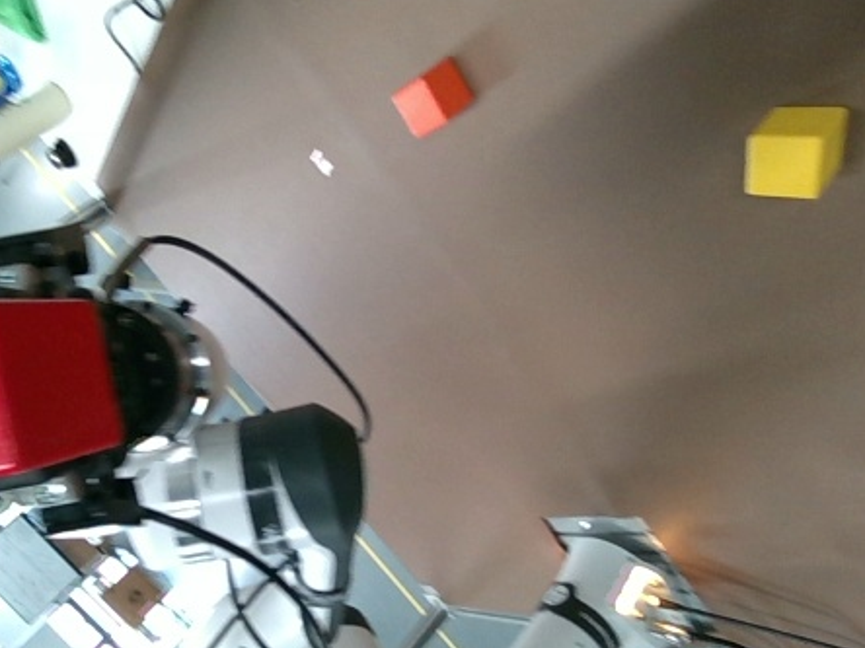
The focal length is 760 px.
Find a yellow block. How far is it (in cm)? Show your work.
Position in the image: (793, 152)
Opposite edges: (745, 152), (844, 152)
Size in pixels = 844 - 745 = 99 px
Physical size: about 7.3 cm
Depth = focal length * physical size / size in pixels = 760 * 7.3 / 99 = 56.0 cm
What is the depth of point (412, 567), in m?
1.772
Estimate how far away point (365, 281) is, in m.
1.119
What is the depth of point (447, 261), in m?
0.969
